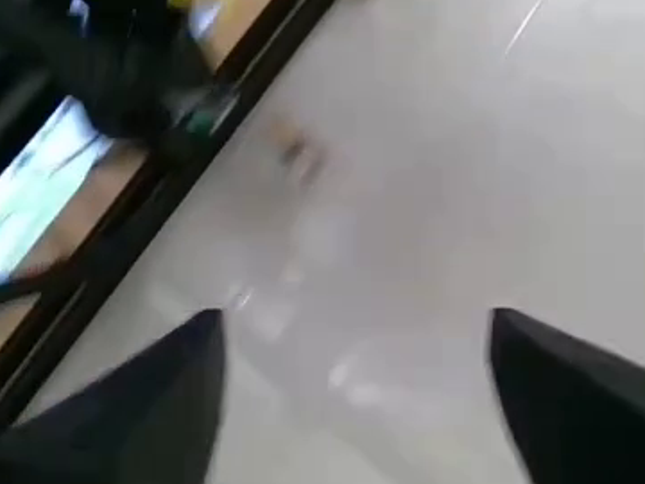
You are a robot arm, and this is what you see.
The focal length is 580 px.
The point at <454, 67> has a depth from the camera of 520 mm.
From the lens, the point at <576, 160> is about 421 mm away.
From the lens, the point at <192, 255> is about 571 mm away.
Looking at the point at <411, 465> and the point at <559, 94>, the one further back is the point at <559, 94>.
From the point at <275, 468> to the point at <411, 465> it is 103 mm.
The distance from the camera to the point at <275, 468> is 420 mm.
The point at <412, 201> lies at roughly 473 mm from the camera.
